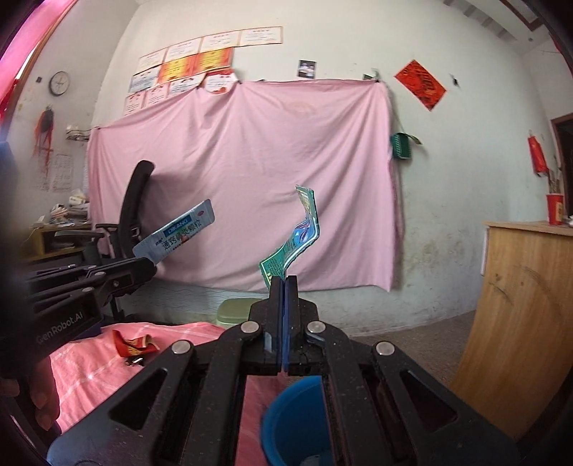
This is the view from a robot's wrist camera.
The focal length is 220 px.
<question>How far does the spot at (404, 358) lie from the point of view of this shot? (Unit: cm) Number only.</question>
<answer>5.6</answer>
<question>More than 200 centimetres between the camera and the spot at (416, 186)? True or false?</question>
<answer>False.</answer>
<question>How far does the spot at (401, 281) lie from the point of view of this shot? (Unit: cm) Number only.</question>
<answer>107.7</answer>
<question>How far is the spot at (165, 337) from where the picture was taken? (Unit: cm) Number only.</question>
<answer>33.5</answer>
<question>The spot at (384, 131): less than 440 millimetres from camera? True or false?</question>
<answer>False.</answer>
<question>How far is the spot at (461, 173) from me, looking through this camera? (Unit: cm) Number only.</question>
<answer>101.3</answer>
